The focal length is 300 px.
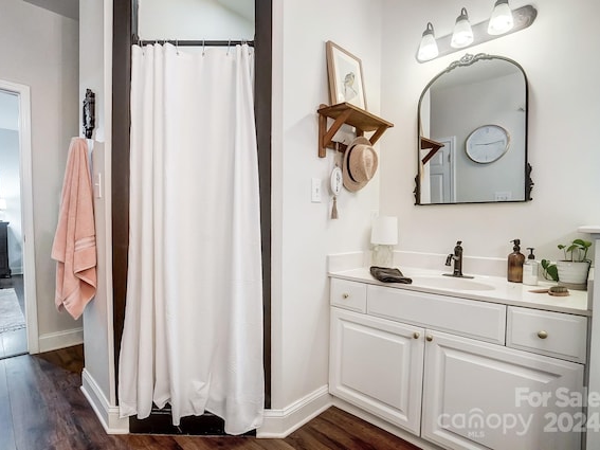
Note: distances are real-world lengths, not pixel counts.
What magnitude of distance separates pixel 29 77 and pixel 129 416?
2.76m

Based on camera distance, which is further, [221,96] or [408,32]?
[408,32]

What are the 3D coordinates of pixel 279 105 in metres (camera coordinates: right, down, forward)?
(-0.11, -0.61, 1.54)

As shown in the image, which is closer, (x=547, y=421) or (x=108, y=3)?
(x=547, y=421)

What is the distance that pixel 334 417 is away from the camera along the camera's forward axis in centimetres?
177

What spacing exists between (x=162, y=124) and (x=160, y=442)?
1.61 m

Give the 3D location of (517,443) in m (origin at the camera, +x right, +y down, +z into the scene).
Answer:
(0.88, 0.88, 1.28)

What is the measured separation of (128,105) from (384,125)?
147cm

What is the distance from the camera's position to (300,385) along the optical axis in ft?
5.55

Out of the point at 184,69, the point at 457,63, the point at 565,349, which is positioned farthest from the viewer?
the point at 457,63

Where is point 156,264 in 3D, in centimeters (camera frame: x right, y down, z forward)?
(-73, 20, 150)

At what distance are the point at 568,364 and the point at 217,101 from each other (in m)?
1.86

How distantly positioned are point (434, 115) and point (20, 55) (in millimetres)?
3248

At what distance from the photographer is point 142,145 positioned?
151 centimetres

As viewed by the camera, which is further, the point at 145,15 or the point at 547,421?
the point at 145,15

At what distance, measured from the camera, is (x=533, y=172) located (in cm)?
169

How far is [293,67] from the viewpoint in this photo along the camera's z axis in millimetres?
1587

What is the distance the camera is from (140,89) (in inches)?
59.7

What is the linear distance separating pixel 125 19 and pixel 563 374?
249 centimetres

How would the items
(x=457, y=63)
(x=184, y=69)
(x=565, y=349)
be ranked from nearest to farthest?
(x=565, y=349) → (x=184, y=69) → (x=457, y=63)

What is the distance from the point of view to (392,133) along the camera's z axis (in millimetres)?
2187

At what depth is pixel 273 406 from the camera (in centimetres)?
161

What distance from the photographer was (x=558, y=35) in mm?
1615
